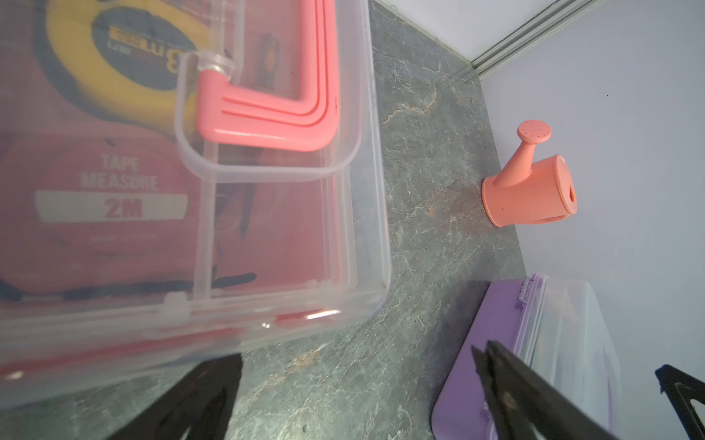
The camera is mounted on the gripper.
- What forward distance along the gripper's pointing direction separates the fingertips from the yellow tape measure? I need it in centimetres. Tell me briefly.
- About 10.5 cm.
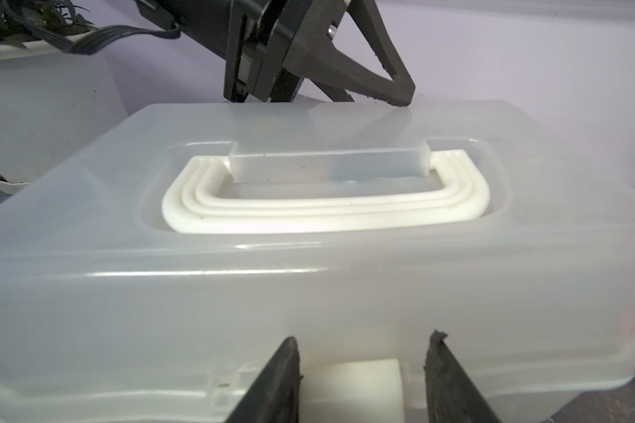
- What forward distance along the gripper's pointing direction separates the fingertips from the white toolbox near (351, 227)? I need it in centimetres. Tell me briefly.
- About 2.0 cm.
